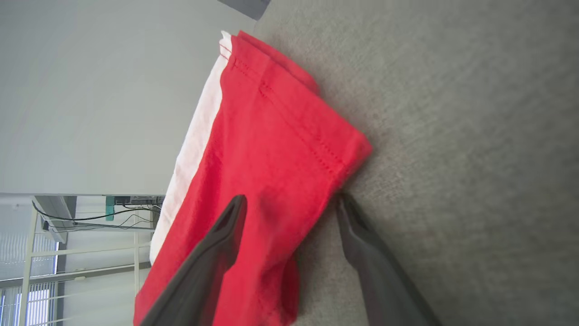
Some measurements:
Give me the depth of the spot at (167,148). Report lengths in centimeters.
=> 77
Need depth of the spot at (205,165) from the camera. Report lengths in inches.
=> 7
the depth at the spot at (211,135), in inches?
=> 7
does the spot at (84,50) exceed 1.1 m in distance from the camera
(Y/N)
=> N
